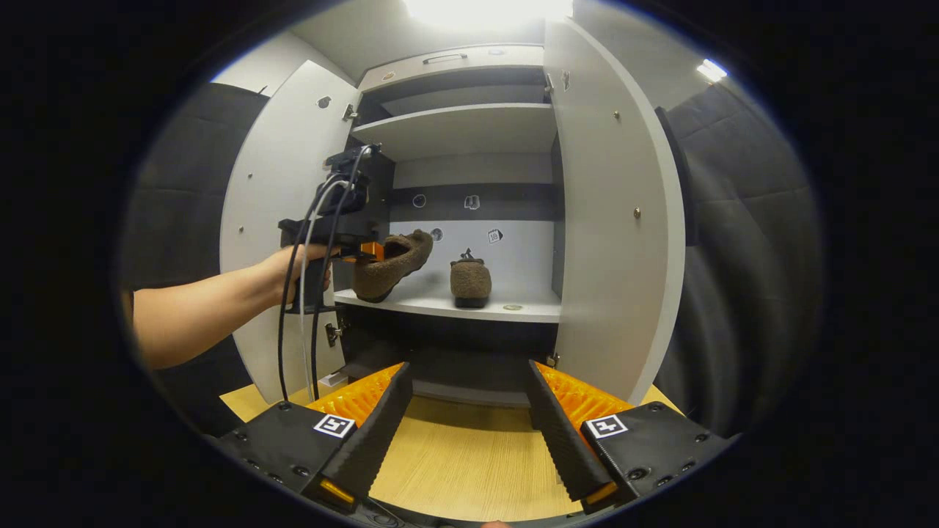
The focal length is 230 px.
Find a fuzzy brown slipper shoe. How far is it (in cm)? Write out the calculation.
Location: (471, 281)
Endpoints: (450, 277), (490, 277)
Size in pixels = 490 - 450 = 40 px
True size ≈ 7.0 cm
Depth = focal length · true size / size in pixels = 230 · 7.0 / 40 = 40.2 cm
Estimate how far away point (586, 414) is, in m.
0.077
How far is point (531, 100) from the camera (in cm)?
47.7
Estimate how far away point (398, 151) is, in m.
0.589
